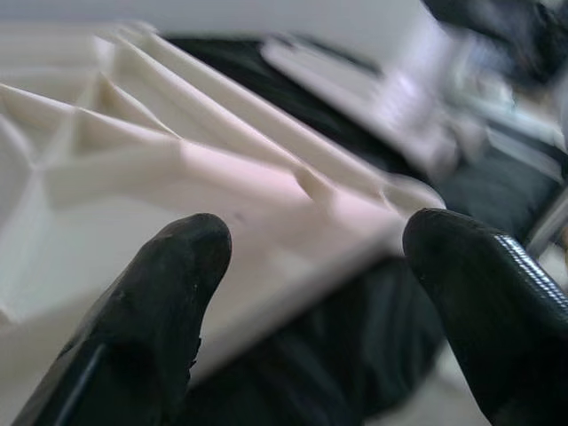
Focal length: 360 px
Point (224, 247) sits 9.6 centimeters from the camera.
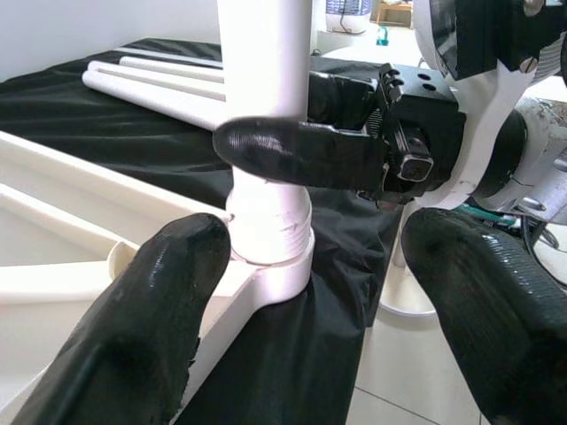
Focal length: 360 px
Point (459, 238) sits 7.7 centimeters from the camera.
